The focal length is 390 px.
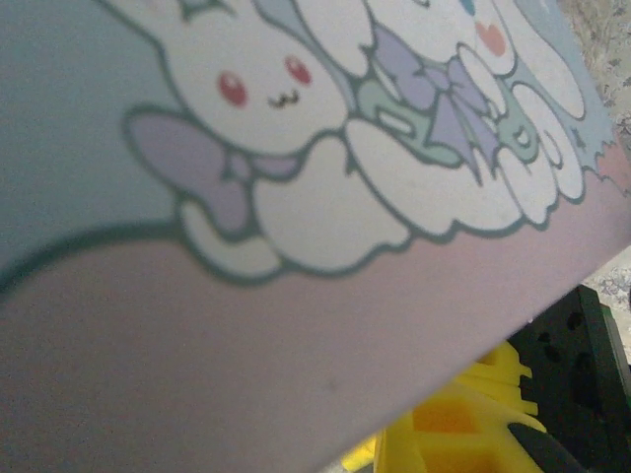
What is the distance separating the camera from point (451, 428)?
7.9 centimetres

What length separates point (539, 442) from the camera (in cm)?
7.3

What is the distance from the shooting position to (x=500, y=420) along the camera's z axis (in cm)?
7.7
